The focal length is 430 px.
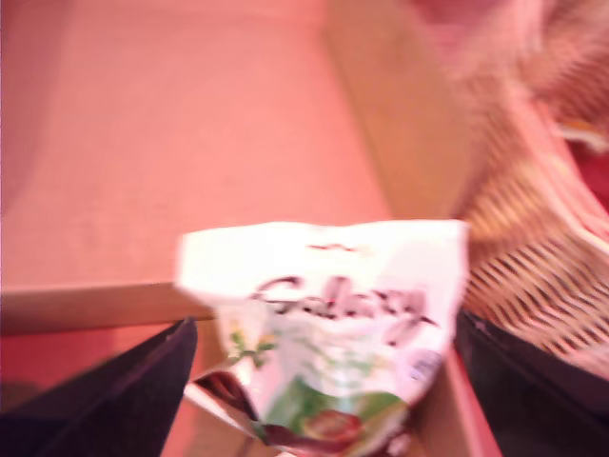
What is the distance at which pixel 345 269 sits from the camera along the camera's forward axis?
17.0 centimetres

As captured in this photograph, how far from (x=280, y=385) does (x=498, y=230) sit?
12.4 cm

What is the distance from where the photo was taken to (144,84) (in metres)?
0.22

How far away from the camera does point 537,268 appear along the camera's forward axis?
197 mm

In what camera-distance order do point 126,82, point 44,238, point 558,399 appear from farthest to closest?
point 126,82 > point 44,238 > point 558,399

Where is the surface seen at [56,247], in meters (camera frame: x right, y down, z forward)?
(-0.096, 0.005, 0.164)

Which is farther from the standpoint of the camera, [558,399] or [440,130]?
[440,130]

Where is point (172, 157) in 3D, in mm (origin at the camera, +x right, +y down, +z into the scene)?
(-64, -35, 199)

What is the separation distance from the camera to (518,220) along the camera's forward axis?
0.20 meters

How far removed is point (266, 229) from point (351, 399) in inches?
2.99

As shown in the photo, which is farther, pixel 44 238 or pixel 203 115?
pixel 203 115

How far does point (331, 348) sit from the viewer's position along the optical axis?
0.545ft

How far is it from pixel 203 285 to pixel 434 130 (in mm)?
122

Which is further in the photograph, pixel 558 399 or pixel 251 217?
pixel 251 217

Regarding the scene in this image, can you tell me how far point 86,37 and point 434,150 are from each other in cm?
18.4

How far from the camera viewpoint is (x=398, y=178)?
216 mm

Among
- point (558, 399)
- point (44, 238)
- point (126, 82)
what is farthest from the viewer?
point (126, 82)

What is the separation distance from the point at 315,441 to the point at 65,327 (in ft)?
0.41

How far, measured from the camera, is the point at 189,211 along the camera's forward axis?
18.7 centimetres

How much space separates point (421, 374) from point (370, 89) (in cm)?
15.0

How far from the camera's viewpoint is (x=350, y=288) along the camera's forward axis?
6.56 inches

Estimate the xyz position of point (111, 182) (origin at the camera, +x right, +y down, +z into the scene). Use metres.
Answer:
(-0.085, -0.022, 0.184)

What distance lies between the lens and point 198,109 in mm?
218
